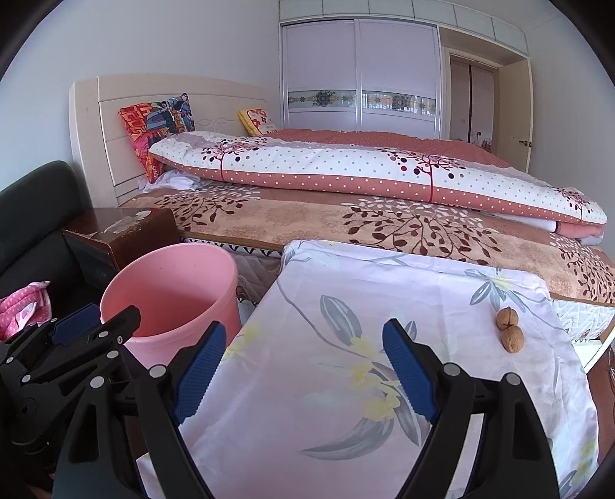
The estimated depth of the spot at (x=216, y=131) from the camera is 125.7 cm.
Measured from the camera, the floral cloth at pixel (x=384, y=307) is 29.3 cm away.
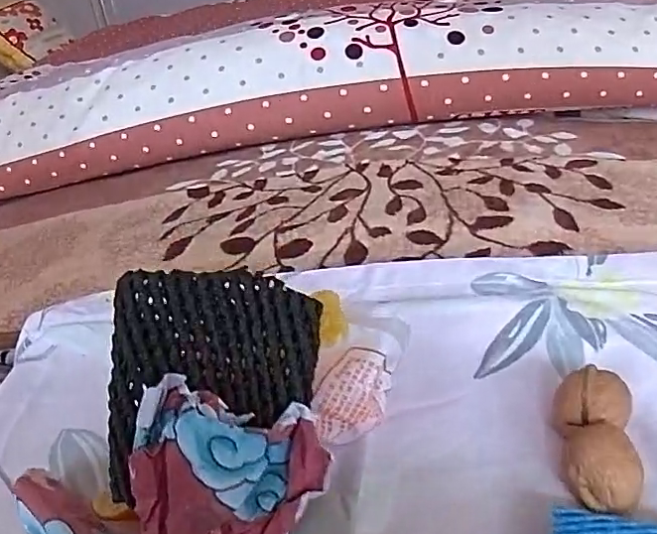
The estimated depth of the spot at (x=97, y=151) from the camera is 62.0 cm.
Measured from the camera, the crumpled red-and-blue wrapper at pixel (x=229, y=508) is 19.2 cm away.
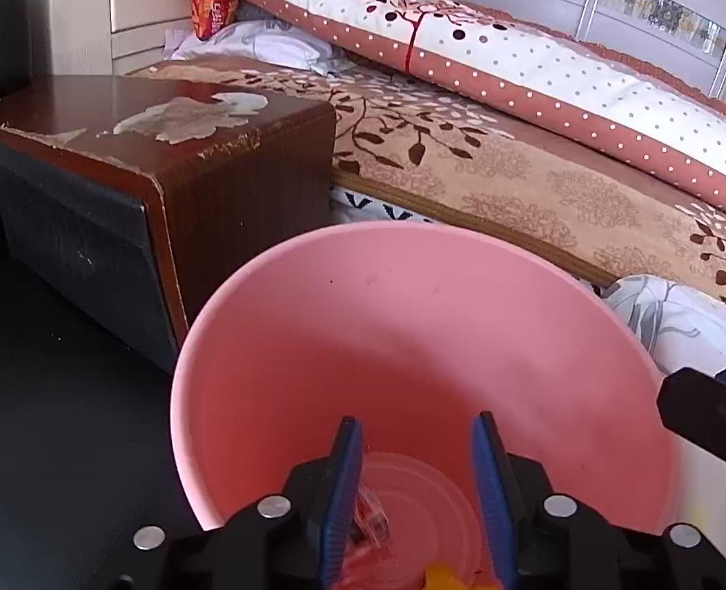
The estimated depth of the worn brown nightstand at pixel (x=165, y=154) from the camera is 21.6 cm.
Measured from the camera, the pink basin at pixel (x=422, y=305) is 27.2 cm away.
